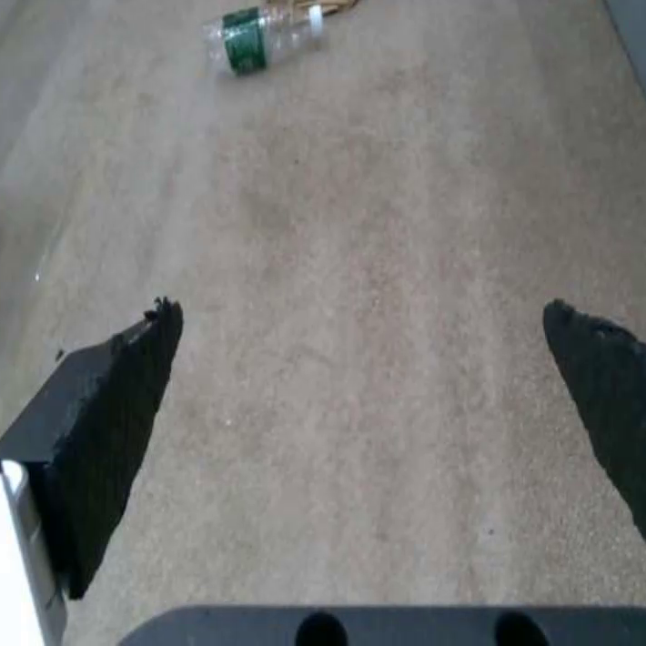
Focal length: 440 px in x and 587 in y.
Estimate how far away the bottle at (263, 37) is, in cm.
64.2
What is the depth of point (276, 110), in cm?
62.0
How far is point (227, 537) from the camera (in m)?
0.370
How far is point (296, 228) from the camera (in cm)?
51.2
